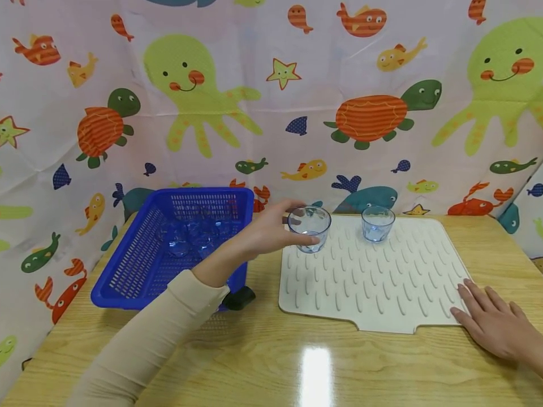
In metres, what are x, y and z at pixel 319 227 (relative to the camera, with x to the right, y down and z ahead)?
(0.090, 0.049, 0.508)

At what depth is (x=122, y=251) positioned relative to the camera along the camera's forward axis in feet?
1.839

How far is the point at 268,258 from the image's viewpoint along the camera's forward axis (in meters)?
0.637

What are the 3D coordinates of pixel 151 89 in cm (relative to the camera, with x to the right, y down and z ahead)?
(-24.6, -25.9, 56.1)

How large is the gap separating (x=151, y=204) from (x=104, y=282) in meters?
0.240

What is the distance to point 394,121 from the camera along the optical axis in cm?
57.4

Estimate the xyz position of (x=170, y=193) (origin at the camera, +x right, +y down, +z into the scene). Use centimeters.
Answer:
(-26.7, -3.0, 72.3)

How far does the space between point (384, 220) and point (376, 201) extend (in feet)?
0.283

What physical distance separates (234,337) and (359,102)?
557mm

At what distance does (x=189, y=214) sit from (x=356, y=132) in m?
0.458

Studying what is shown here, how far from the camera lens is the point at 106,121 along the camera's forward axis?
618 millimetres

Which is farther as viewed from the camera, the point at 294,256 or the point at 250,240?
the point at 294,256

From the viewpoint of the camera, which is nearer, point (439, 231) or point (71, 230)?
point (71, 230)

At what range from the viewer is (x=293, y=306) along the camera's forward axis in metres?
0.547

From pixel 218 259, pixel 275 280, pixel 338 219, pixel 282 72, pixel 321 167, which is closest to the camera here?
pixel 218 259

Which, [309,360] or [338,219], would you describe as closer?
[309,360]

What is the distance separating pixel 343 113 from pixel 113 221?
0.633 metres

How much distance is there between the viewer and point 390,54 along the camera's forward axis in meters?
0.487

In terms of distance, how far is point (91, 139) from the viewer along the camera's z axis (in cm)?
58.2

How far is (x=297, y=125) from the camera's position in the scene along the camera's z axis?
0.588m

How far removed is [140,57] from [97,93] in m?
0.136

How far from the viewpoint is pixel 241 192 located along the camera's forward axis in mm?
704

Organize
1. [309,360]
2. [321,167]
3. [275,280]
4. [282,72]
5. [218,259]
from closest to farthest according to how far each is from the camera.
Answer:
[218,259]
[309,360]
[282,72]
[275,280]
[321,167]
